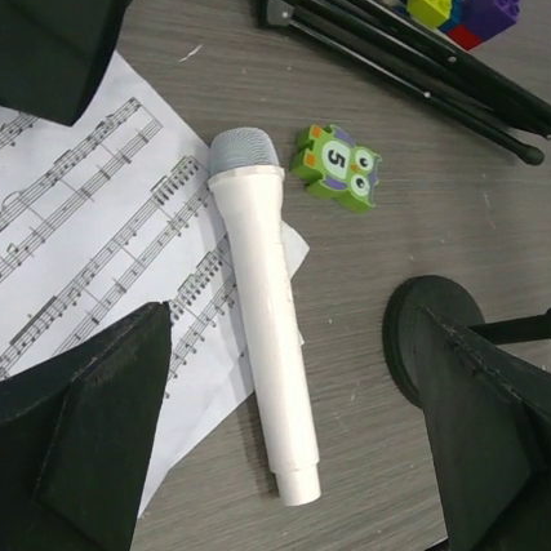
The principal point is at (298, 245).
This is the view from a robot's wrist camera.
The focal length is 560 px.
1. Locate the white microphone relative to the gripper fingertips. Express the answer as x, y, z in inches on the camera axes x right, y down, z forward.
(-1.2, -2.6, 7.4)
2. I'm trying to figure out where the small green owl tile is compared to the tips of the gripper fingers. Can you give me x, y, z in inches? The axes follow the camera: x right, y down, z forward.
(1.2, -3.1, 10.5)
